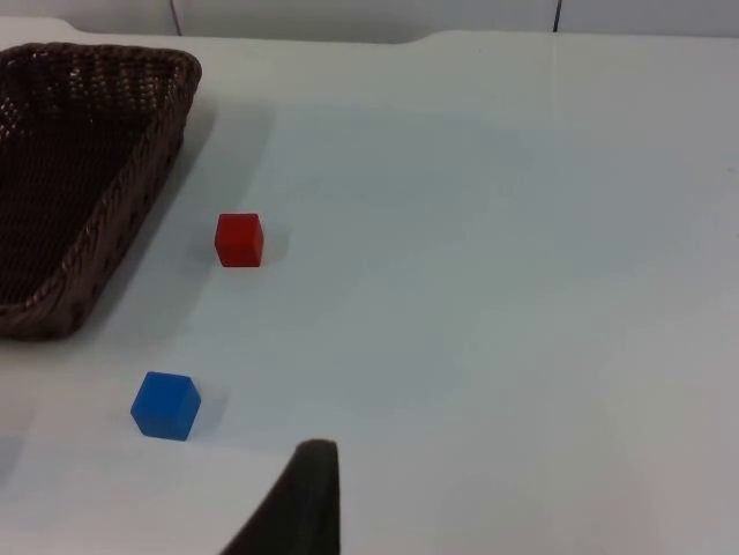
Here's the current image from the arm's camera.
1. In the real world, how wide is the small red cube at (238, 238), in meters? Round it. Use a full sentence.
The true width of the small red cube at (238, 238) is 0.04 m.
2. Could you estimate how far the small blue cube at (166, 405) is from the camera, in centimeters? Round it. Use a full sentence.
From the lens, the small blue cube at (166, 405) is about 42 cm away.
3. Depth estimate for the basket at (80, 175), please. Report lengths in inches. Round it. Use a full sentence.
The range from the camera to the basket at (80, 175) is 23 in.
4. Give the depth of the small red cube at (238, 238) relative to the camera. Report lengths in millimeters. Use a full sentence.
The range from the camera to the small red cube at (238, 238) is 515 mm.
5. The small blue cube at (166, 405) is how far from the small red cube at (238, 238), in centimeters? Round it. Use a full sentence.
The direct distance between the small red cube at (238, 238) and the small blue cube at (166, 405) works out to 14 cm.
